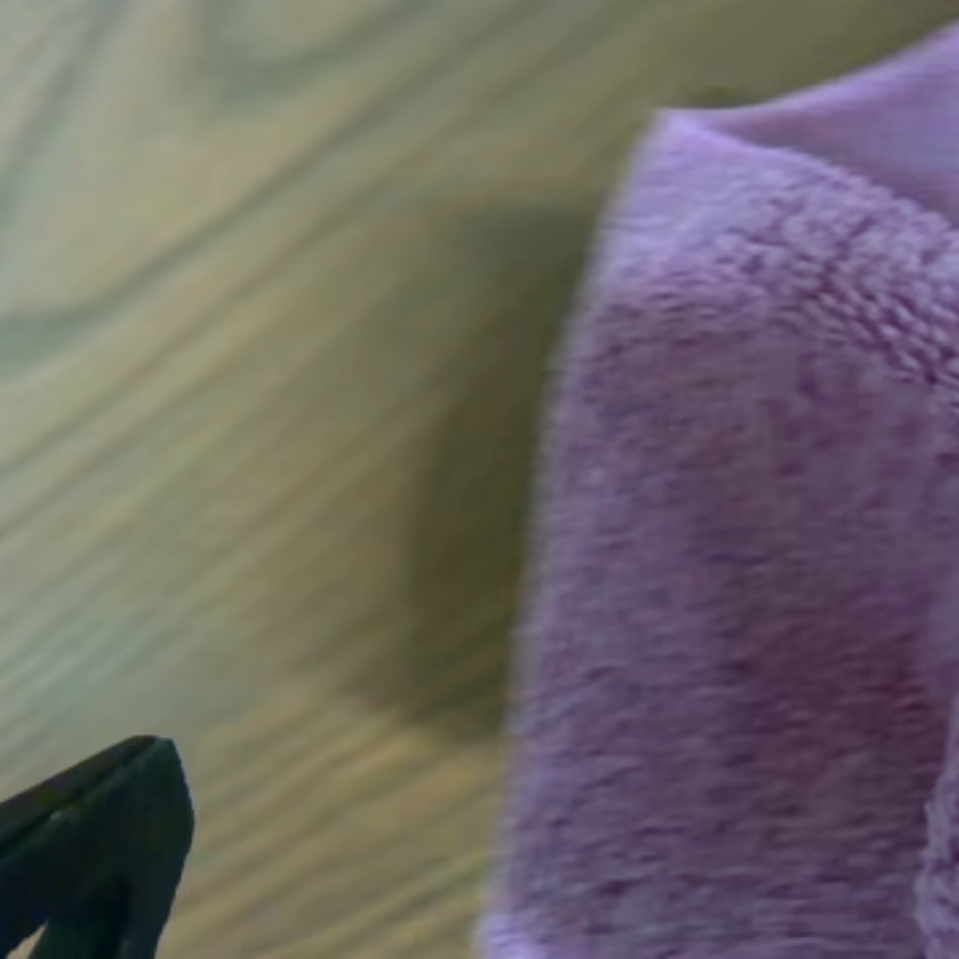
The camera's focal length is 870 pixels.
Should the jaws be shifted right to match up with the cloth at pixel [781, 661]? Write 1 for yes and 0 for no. 1
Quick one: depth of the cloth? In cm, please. 11.2
